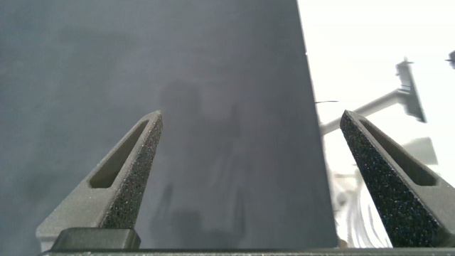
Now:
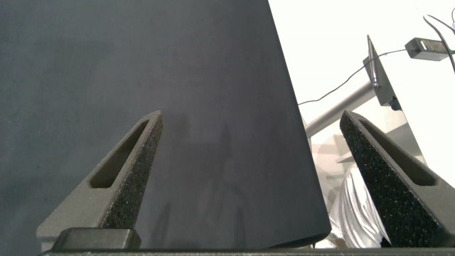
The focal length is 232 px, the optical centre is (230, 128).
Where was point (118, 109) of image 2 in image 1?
[136, 107]
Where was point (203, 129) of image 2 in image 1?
[220, 133]
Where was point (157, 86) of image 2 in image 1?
[177, 85]
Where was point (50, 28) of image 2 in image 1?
[73, 16]
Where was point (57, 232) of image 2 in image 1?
on the gripper
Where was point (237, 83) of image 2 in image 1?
[258, 86]
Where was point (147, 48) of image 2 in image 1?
[169, 42]
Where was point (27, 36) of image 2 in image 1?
[50, 24]
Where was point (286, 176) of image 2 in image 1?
[299, 187]
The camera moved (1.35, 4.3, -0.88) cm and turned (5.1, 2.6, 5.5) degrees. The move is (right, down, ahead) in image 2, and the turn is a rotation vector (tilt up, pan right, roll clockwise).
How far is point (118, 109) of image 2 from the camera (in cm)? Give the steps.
Match in image 1: (136, 107)
Lens distortion: small
Without the rotation = (136, 107) rotated by (-5.1, -2.6, -5.5) degrees = (123, 137)
Parallax in y = 137 − 109 = 28 px
Pixels from centre = 137 − 128 = 9 px
Depth = (focal length × move down − pixels from centre × move ahead) / parallax = (232 × 4.3 − 9 × (-0.88)) / 28 = (997.6 − (-7.92)) / 28 = 1005.52 / 28 = 35.9 cm
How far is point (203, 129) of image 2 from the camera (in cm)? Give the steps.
Match in image 1: (220, 133)
Lens distortion: small
Without the rotation = (220, 133) rotated by (-5.1, -2.6, -5.5) degrees = (211, 155)
Parallax in y = 155 − 129 = 26 px
Pixels from centre = 155 − 128 = 27 px
Depth = (focal length × move down − pixels from centre × move ahead) / parallax = (232 × 4.3 − 27 × (-0.88)) / 26 = (997.6 − (-23.76)) / 26 = 1021.36 / 26 = 39.3 cm
